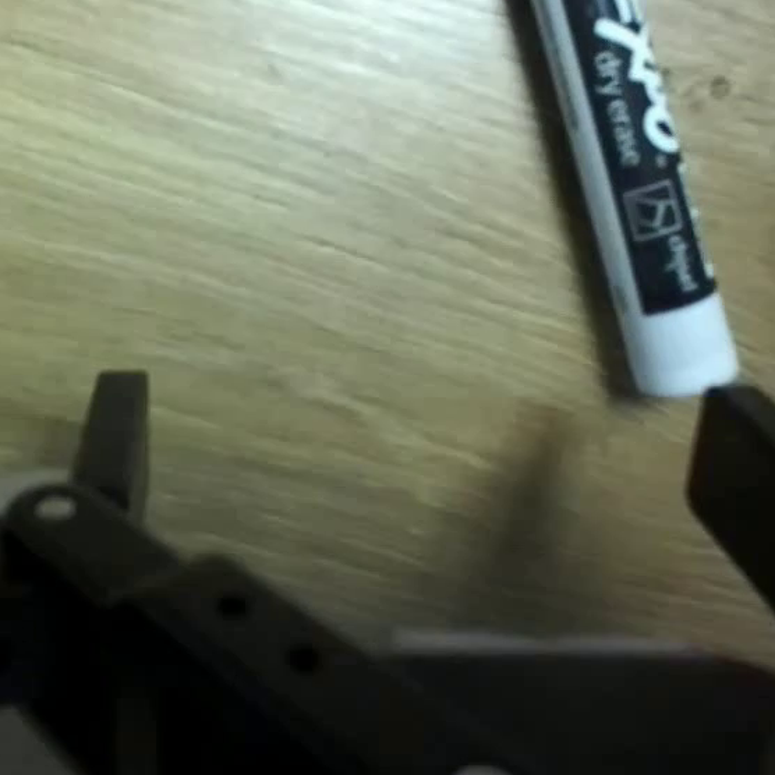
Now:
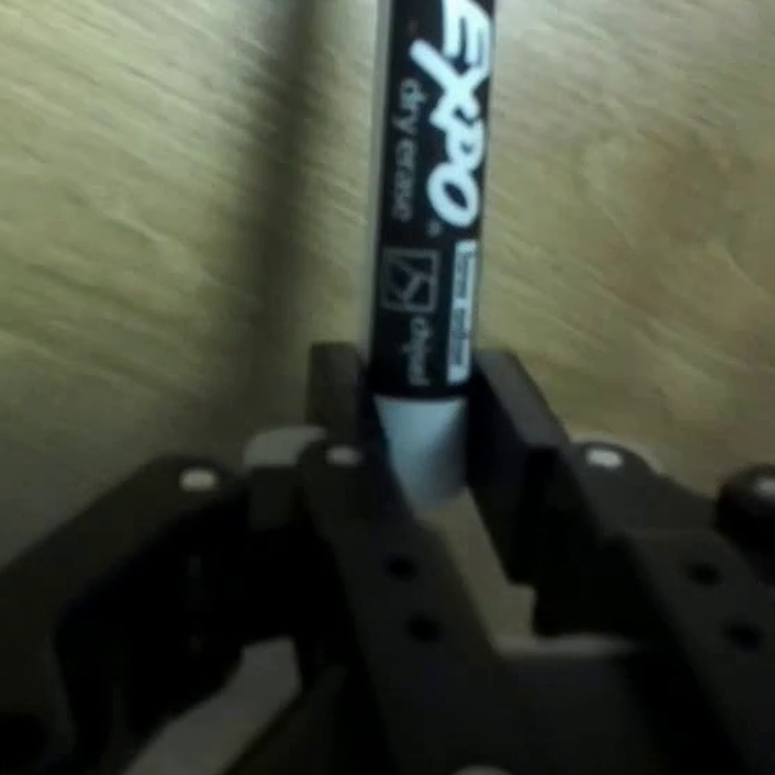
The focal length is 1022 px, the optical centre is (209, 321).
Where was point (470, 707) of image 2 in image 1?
on the gripper
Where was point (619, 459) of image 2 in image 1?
on the gripper
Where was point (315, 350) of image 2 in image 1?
moved
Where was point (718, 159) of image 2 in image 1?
out of view
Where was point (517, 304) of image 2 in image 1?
hidden
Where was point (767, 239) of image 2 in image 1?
out of view
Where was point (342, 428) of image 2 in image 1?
on the gripper
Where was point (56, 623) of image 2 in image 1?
on the gripper
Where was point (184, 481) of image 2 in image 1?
on the gripper
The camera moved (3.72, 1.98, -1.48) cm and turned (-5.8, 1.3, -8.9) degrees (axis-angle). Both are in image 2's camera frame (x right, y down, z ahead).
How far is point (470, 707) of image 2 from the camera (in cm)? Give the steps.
Match in image 1: it moves with the camera, so can't triangulate
Depth ≈ 8.1 cm
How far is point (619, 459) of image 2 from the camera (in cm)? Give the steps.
Match in image 1: it moves with the camera, so can't triangulate
Depth ≈ 12.8 cm
